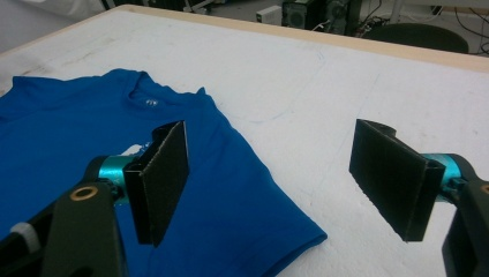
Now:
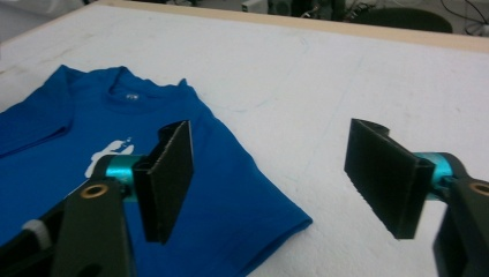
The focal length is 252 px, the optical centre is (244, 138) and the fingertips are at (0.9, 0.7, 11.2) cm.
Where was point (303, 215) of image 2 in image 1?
[318, 230]
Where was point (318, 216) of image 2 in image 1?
[333, 232]
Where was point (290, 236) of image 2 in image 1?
[304, 250]
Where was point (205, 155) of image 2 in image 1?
[222, 164]
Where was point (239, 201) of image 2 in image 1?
[254, 212]
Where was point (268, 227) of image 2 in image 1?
[281, 241]
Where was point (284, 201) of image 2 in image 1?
[298, 215]
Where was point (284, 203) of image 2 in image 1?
[298, 217]
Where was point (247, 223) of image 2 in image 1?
[261, 235]
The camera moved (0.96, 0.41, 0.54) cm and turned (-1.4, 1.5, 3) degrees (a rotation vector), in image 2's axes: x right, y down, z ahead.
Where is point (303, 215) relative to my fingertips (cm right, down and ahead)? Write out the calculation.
In image 1: (318, 230)
Lens distortion: small
With the camera's turn undone = (318, 230) rotated by (1.4, -1.5, -3) degrees = (315, 219)
Parallax in x = 315 - 303 = 12 px
Pixels from centre = 315 - 244 = 71 px
Depth = (focal length · move right - pixels from centre · move ahead) / parallax = (252 · 0.96 - 71 · 0.54) / 12 = (241.92 - 38.34) / 12 = 203.58 / 12 = 17.0 cm
Right of the camera = (x - centre x) · depth / focal length = (303 - 244) · 17.0 / 252 = 4.0 cm
Down from the camera = (y - centre y) · depth / focal length = (215 - 138) · 17.0 / 252 = 5.2 cm
Offset = (right, down, depth) - fingertips = (4.0, 5.2, 17.0) - (0.9, 0.7, 11.2) = (3.1, 4.5, 5.8) cm
Between the fingers? no
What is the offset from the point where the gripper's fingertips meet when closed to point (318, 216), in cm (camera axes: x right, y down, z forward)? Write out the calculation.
In image 1: (333, 232)
Lens distortion: small, but the shift is too small to rely on once the turn is undone
Estimated depth ≈ 17.9 cm
Right of the camera = (x - centre x) · depth / focal length = (318 - 244) · 17.9 / 252 = 5.3 cm
Down from the camera = (y - centre y) · depth / focal length = (216 - 138) · 17.9 / 252 = 5.5 cm
Offset = (right, down, depth) - fingertips = (5.3, 5.5, 17.9) - (0.9, 0.7, 11.2) = (4.4, 4.8, 6.7) cm
Between the fingers? no
